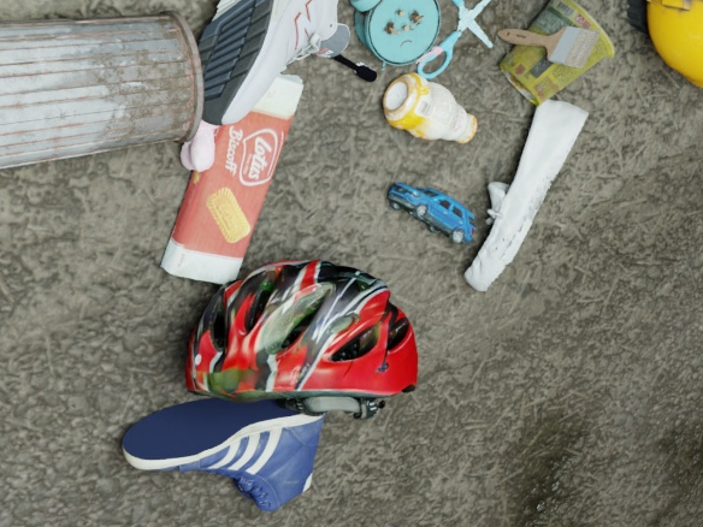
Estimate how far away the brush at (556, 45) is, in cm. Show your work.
Edges: (498, 32), (592, 51)
True size across the line of sight ≈ 10.6 cm
Apparent size = √((592 − 498)² + (51 − 32)²) = 96 px
Focal length ≈ 1100 px
Distance from the camera = focal length × true size / apparent size = 1100 × 10.6 / 96 = 121.5 cm
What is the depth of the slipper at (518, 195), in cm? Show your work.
Edges: (566, 102), (470, 287)
True size across the line of sight ≈ 24.7 cm
Apparent size = √((566 − 470)² + (287 − 102)²) = 208 px
Distance from the camera = focal length × true size / apparent size = 1100 × 24.7 / 208 = 130.6 cm
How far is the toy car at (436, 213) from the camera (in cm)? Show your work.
Edges: (390, 185), (474, 231)
True size across the line of sight ≈ 10.9 cm
Apparent size = √((474 − 390)² + (231 − 185)²) = 96 px
Distance from the camera = focal length × true size / apparent size = 1100 × 10.9 / 96 = 124.9 cm
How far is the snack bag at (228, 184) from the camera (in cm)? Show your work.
Edges: (283, 74), (210, 282)
True size across the line of sight ≈ 22.1 cm
Apparent size = √((283 − 210)² + (282 − 74)²) = 220 px
Distance from the camera = focal length × true size / apparent size = 1100 × 22.1 / 220 = 110.5 cm
